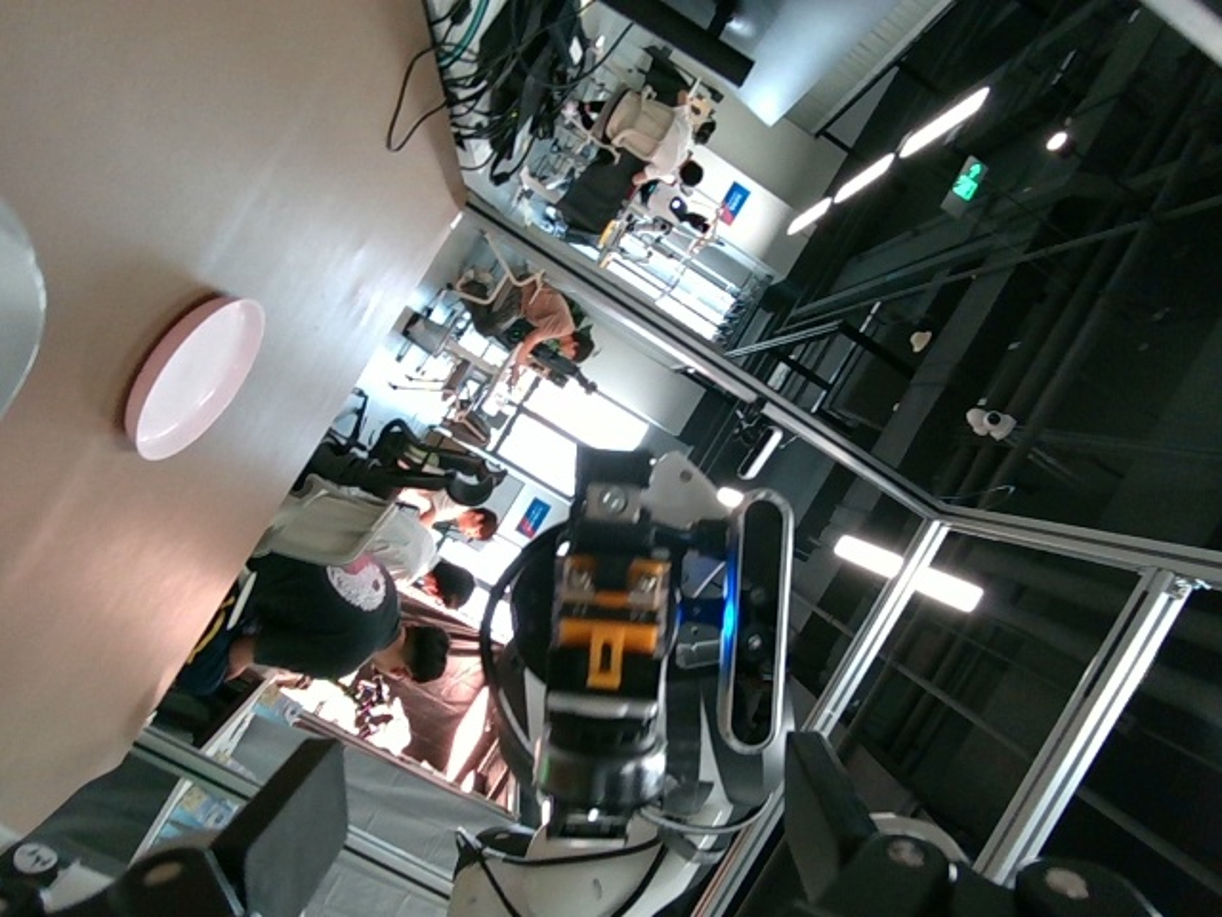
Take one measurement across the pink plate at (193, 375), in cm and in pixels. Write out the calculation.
Real span ≈ 18.7 cm
Edge pixels: (132, 446), (254, 302)
Apparent span = √((254 - 132)² + (446 - 302)²) = 189 px
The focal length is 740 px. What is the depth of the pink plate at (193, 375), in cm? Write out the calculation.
Depth = focal length × real span / apparent span = 740 × 18.7 / 189 = 73.2 cm
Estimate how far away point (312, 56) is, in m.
0.63
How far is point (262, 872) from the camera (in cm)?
11.5
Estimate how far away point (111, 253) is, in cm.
52.5
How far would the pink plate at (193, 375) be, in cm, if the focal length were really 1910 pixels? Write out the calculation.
Depth = focal length × real span / apparent span = 1910 × 18.7 / 189 = 189.0 cm
